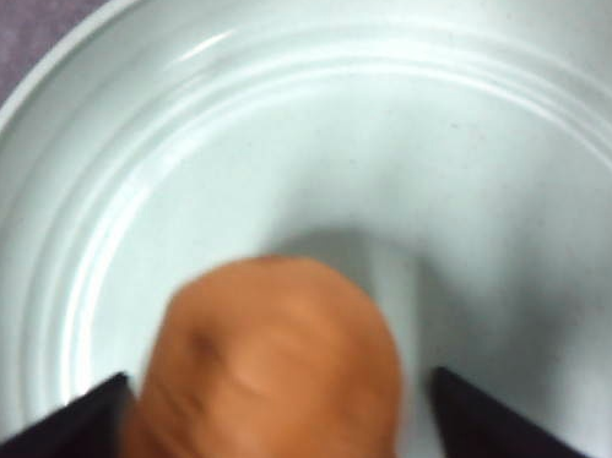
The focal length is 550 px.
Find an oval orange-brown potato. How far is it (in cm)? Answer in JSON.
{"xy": [261, 425], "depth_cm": 8.3}
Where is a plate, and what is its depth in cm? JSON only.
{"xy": [440, 131], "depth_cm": 12.0}
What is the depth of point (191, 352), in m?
0.091
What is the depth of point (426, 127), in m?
0.121
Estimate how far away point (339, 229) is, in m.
0.126
